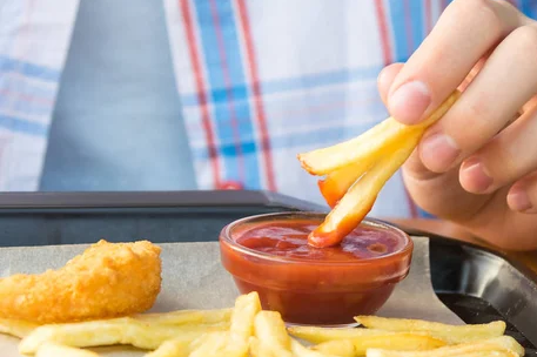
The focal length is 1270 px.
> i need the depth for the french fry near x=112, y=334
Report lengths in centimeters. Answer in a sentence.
The french fry near x=112, y=334 lies at roughly 43.0 cm from the camera.
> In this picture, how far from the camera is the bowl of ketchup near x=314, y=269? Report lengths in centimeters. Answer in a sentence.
From the lens, the bowl of ketchup near x=314, y=269 is about 45.5 cm away.
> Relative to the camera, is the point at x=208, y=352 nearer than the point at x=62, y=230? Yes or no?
yes
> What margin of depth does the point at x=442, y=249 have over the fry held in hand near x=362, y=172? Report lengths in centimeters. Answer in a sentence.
The camera's distance to the point at x=442, y=249 is greater than its distance to the fry held in hand near x=362, y=172 by 8.1 cm.
